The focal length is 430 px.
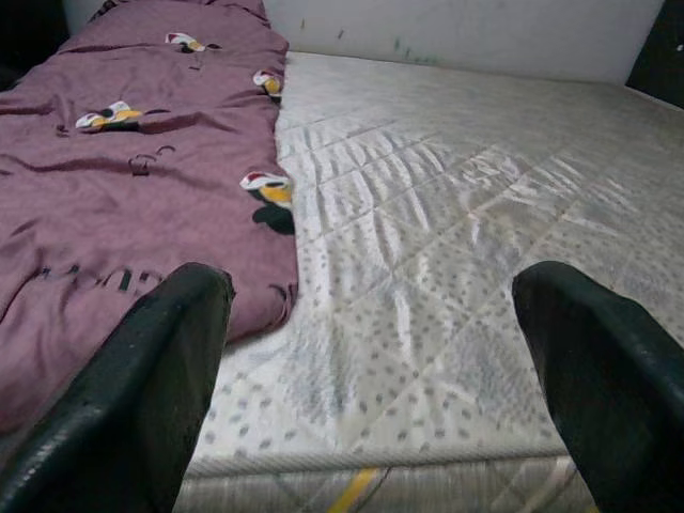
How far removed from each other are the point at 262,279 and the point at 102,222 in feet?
0.64

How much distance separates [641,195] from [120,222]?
79.7 centimetres

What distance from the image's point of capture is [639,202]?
70.8cm

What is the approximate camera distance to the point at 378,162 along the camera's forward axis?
0.71 m

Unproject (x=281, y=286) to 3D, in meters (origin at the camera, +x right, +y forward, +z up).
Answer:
(-0.055, 0.400, -0.031)

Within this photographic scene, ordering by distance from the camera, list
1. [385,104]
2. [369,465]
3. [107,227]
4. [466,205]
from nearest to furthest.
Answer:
1. [369,465]
2. [107,227]
3. [466,205]
4. [385,104]

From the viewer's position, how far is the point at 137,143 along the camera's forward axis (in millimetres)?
608

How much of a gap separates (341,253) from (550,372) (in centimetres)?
40.8

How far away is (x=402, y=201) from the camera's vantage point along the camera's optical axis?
61.4cm

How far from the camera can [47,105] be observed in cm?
69.4

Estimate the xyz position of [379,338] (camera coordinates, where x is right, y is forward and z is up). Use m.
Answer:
(0.034, 0.391, -0.076)

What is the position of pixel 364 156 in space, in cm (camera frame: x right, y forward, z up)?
(3.8, 72.9, 16.1)

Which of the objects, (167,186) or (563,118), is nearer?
(167,186)

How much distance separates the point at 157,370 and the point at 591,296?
73 millimetres

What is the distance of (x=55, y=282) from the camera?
0.30m

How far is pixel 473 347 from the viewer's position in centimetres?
39.6

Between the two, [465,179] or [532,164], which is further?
[532,164]

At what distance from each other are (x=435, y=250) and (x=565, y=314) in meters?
0.44

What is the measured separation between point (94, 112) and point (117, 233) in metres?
0.36

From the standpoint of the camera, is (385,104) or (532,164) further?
(385,104)

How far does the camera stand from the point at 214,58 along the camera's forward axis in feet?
3.31

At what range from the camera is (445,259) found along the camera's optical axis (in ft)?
1.66

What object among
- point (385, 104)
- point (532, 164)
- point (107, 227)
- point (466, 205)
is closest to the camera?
point (107, 227)
